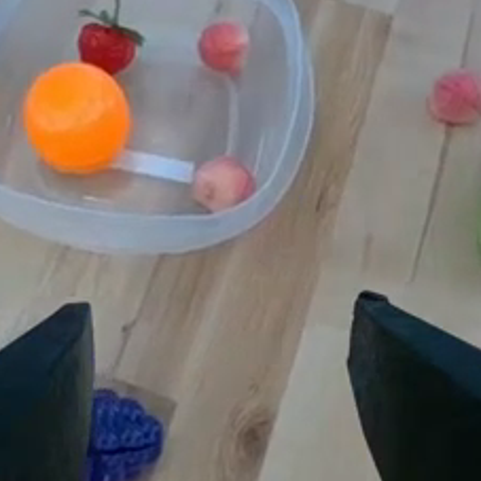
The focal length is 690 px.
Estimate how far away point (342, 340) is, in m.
0.325
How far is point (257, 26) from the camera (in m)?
0.373
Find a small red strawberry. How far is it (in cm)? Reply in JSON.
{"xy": [107, 43], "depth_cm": 36.7}
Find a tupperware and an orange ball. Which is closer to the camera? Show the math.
Tupperware: pixel (210, 115), depth: about 38.2 cm
Orange ball: pixel (77, 117), depth: about 32.7 cm
Depths: 32.7 < 38.2
Closer: orange ball
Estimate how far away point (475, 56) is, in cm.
40.0
